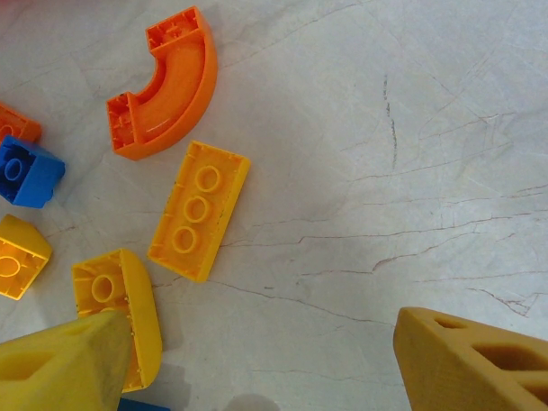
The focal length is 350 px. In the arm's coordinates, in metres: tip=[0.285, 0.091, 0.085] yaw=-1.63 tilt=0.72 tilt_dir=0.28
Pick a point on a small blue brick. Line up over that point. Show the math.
Small blue brick: at (22, 172)
Spot straight below the gripper: (306, 305)
Gap right in the image ≈ -0.157 m
Gap up in the image ≈ 0.072 m
Image right, in the arm's axes = (cos(yaw), sin(yaw)) = (cos(-1.63), sin(-1.63)) = (-0.059, -0.998)
Image up, in the arm's axes = (-sin(yaw), cos(yaw)) = (0.998, -0.059)
Move = gap right · image right + gap up · image up = -0.157 · (-0.059, -0.998) + 0.072 · (0.998, -0.059) = (0.081, 0.152) m
Goal = tip + move = (0.285, 0.091) + (0.081, 0.152) = (0.366, 0.243) m
Length of the move = √(0.081² + 0.152²) = 0.172 m
Lined up already (within 0.02 m)? 0.172 ≥ 0.02, so no
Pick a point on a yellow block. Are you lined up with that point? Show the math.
Yellow block: at (212, 172)
Spot straight below the gripper: (306, 305)
Gap right in the image ≈ -0.043 m
Gap up in the image ≈ 0.065 m
Image right, in the arm's axes = (cos(yaw), sin(yaw)) = (cos(-1.63), sin(-1.63)) = (-0.059, -0.998)
Image up, in the arm's axes = (-sin(yaw), cos(yaw)) = (0.998, -0.059)
Move = gap right · image right + gap up · image up = -0.043 · (-0.059, -0.998) + 0.065 · (0.998, -0.059) = (0.067, 0.039) m
Goal = tip + move = (0.285, 0.091) + (0.067, 0.039) = (0.352, 0.130) m
Length of the move = √(0.067² + 0.039²) = 0.078 m
Lined up (within 0.02 m)? 0.078 ≥ 0.02, so no
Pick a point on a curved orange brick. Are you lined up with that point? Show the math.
Curved orange brick: at (148, 120)
Spot straight below the gripper: (306, 305)
Gap right in the image ≈ -0.079 m
Gap up in the image ≈ 0.096 m
Image right, in the arm's axes = (cos(yaw), sin(yaw)) = (cos(-1.63), sin(-1.63)) = (-0.059, -0.998)
Image up, in the arm's axes = (-sin(yaw), cos(yaw)) = (0.998, -0.059)
Move = gap right · image right + gap up · image up = -0.079 · (-0.059, -0.998) + 0.096 · (0.998, -0.059) = (0.100, 0.073) m
Goal = tip + move = (0.285, 0.091) + (0.100, 0.073) = (0.385, 0.164) m
Length of the move = √(0.100² + 0.073²) = 0.124 m
Lined up (within 0.02 m)? 0.124 ≥ 0.02, so no
